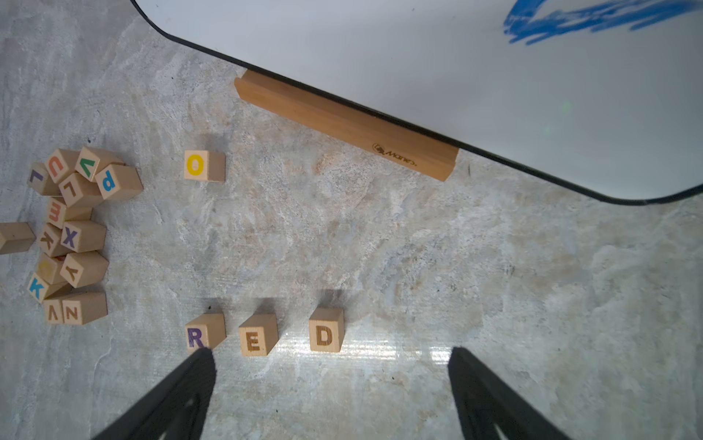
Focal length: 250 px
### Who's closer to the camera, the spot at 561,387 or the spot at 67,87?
The spot at 561,387.

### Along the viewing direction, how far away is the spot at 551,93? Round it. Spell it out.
Thirteen centimetres.

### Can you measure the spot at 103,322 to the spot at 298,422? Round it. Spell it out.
Twenty-nine centimetres.

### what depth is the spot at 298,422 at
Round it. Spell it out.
Twenty-eight centimetres.

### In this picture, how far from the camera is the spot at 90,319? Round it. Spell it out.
Thirty-two centimetres.

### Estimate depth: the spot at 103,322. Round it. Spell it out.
Thirty-four centimetres.

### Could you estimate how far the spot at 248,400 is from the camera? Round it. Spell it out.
Thirty centimetres.

